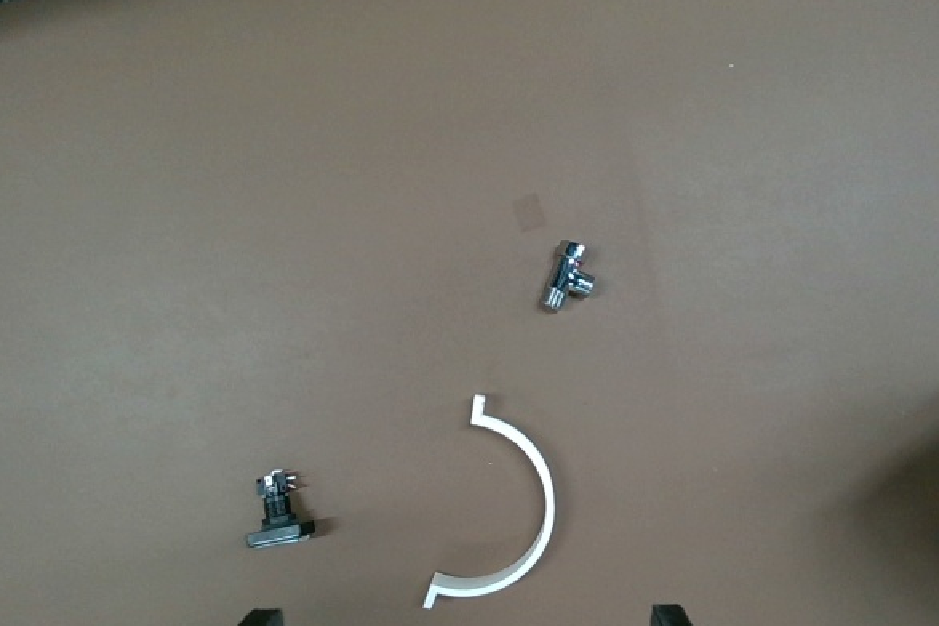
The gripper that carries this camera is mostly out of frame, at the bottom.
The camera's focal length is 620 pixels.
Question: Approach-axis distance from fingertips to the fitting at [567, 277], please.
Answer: Approx. 38.2 cm

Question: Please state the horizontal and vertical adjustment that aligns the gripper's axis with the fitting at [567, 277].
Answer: Right by 5.8 cm and up by 12.3 cm

